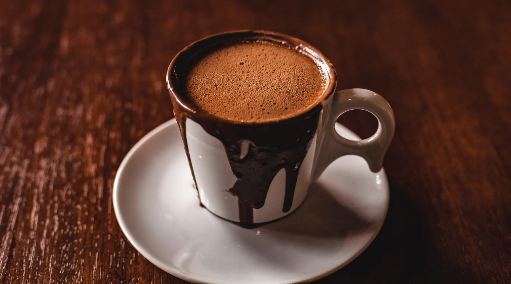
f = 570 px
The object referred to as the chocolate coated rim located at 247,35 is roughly 7 cm long.
